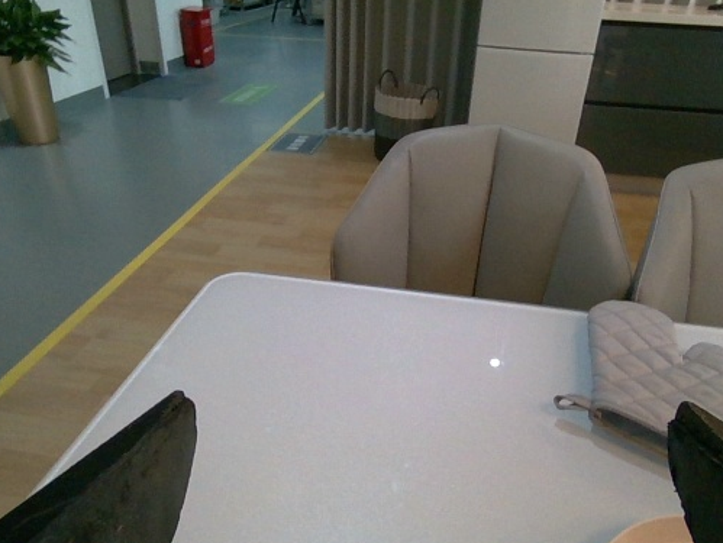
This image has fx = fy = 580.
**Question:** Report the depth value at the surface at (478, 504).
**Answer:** approximately 49.0 centimeters

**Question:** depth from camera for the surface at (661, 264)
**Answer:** approximately 82.0 centimeters

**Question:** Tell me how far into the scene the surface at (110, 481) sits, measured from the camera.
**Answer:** approximately 7.5 centimeters

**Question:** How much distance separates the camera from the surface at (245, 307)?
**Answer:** approximately 78.5 centimeters

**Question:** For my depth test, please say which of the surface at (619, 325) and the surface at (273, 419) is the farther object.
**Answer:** the surface at (619, 325)

